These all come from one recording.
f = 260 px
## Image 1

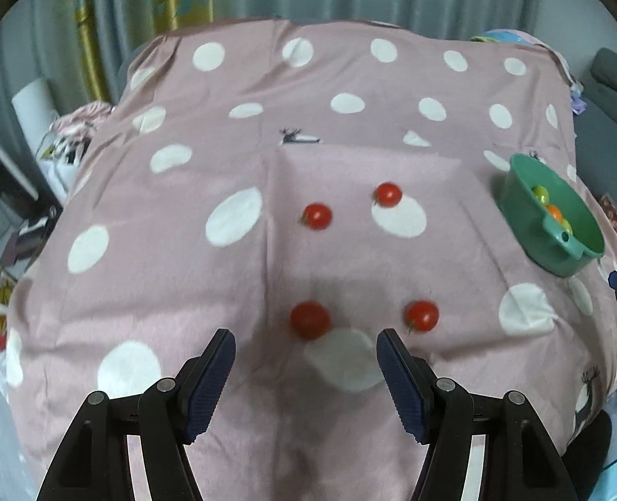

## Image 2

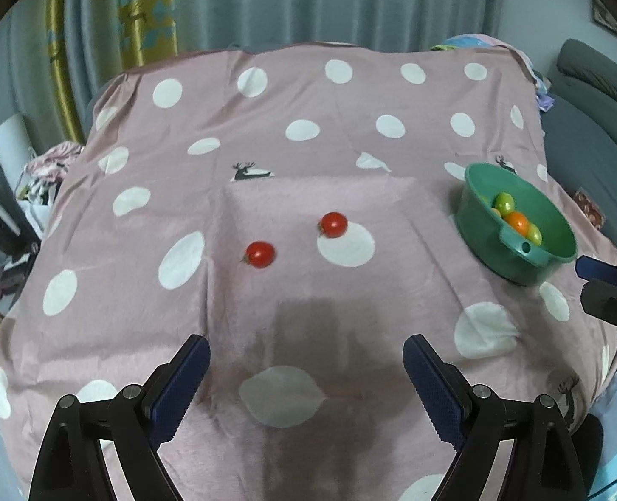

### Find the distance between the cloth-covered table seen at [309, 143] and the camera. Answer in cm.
Its depth is about 47.3 centimetres.

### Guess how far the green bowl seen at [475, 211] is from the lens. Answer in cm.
Around 26.9 centimetres.

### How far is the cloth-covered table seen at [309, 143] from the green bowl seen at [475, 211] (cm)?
Best guess: 32.5 centimetres.

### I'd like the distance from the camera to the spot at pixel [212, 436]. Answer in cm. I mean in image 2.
That's 13.5 centimetres.

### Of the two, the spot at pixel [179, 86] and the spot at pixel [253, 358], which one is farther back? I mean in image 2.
The spot at pixel [179, 86], I'd say.

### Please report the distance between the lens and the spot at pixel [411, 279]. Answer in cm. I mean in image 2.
Looks like 26.5 centimetres.

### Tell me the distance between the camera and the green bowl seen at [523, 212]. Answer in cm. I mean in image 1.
24.4 centimetres, roughly.

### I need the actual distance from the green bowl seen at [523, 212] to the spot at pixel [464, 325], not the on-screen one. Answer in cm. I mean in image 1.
Just about 17.6 centimetres.

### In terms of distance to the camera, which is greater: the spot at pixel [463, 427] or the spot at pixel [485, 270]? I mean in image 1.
The spot at pixel [485, 270], by depth.

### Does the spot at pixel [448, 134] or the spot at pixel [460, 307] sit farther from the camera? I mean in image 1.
It's the spot at pixel [448, 134].

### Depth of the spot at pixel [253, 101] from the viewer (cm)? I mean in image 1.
Around 47.7 centimetres.

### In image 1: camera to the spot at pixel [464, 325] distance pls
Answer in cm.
Approximately 20.5 centimetres.

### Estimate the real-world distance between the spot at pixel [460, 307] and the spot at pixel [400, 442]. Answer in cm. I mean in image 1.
14.2 centimetres or so.

